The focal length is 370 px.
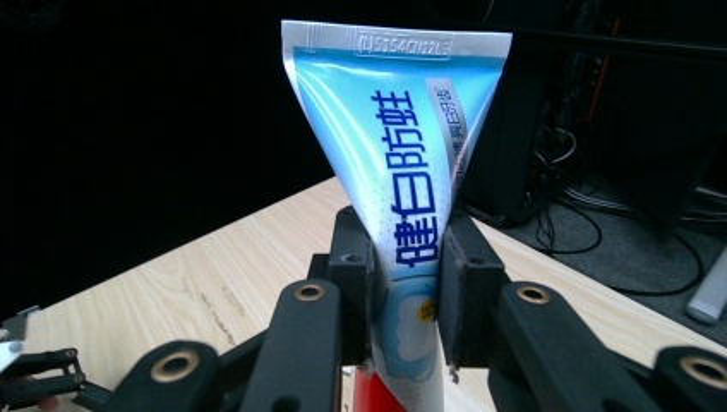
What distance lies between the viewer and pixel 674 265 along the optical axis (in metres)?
1.283

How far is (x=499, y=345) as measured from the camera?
0.071m

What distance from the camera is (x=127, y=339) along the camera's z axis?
0.387m

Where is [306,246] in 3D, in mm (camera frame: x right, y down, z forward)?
(-74, 53, 484)

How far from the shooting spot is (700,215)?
146.7 cm

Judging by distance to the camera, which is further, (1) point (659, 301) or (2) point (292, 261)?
(1) point (659, 301)

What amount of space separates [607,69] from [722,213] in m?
0.717

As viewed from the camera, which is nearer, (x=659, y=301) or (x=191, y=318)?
(x=191, y=318)

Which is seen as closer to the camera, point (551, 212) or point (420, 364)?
point (420, 364)

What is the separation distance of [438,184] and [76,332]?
474mm

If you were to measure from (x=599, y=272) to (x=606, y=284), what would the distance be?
0.179 feet

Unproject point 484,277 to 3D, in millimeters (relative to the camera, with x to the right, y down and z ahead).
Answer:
(23, 14, 71)

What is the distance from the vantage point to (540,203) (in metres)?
1.504

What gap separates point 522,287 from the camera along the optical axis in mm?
71

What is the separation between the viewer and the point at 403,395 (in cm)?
8.9

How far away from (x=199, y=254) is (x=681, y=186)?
1345 millimetres

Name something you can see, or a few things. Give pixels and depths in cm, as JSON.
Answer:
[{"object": "tube", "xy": [403, 170], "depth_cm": 8.5}]

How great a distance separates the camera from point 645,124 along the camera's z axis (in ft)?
4.258
